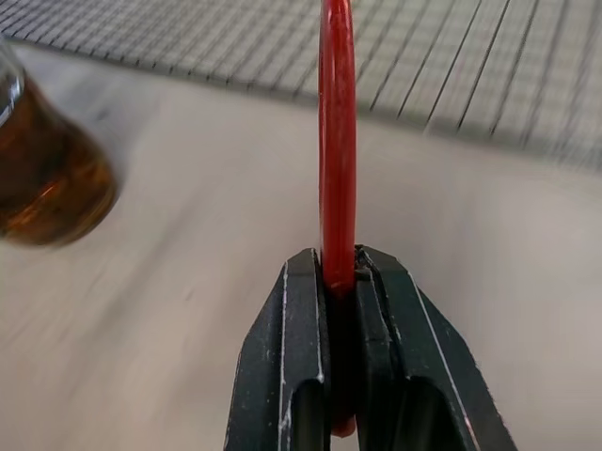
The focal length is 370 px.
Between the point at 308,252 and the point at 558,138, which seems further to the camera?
the point at 558,138

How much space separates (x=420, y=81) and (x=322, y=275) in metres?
0.14

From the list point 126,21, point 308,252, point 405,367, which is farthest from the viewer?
point 126,21

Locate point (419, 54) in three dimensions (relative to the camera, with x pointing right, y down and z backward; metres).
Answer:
(0.062, -0.087, -0.189)

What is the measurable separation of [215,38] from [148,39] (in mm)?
48

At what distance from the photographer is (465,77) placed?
176 mm

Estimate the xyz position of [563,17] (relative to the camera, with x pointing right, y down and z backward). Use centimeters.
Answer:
(13.6, -10.6, -18.8)

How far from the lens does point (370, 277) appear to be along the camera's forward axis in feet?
0.24

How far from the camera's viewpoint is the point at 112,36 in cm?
24.2

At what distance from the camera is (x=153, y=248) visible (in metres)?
0.16

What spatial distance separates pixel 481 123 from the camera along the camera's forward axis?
161mm

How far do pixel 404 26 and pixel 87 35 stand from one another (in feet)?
0.68

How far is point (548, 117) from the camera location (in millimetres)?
158

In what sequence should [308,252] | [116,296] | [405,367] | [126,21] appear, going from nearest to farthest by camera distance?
[405,367] → [308,252] → [116,296] → [126,21]

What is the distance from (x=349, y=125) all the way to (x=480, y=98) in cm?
13.2

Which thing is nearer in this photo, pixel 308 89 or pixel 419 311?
pixel 419 311

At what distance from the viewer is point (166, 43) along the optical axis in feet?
0.75

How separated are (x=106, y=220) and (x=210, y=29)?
0.451 ft

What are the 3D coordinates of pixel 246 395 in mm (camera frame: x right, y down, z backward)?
(-8, 26, -57)

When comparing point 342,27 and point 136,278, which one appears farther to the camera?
point 136,278

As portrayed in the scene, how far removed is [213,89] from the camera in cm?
19.9

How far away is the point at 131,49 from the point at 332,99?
0.711ft

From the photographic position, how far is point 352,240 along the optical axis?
7.0 centimetres
